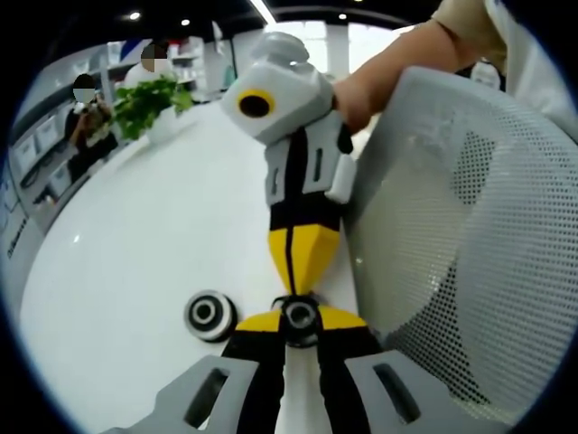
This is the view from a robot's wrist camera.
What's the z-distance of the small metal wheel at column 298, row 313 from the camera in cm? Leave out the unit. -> 12.5
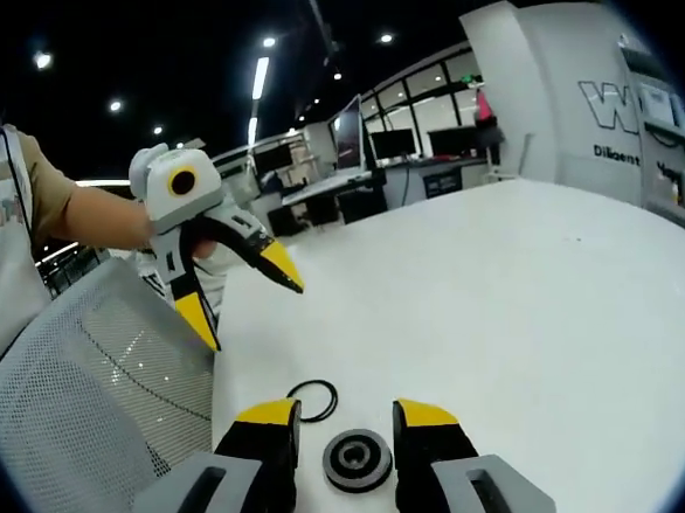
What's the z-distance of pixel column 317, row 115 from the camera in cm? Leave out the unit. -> 414.9
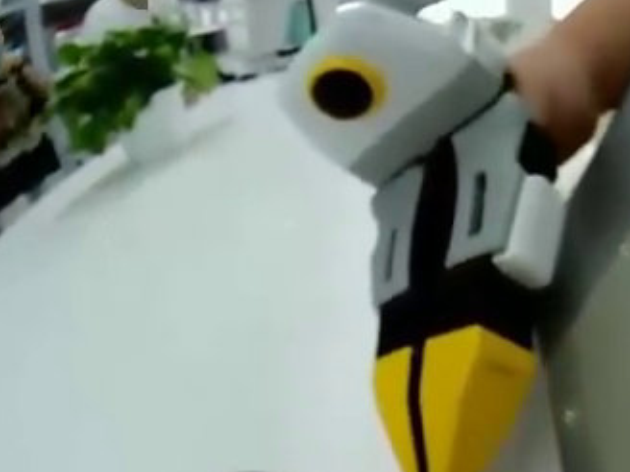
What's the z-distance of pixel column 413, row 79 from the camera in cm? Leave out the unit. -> 12.7
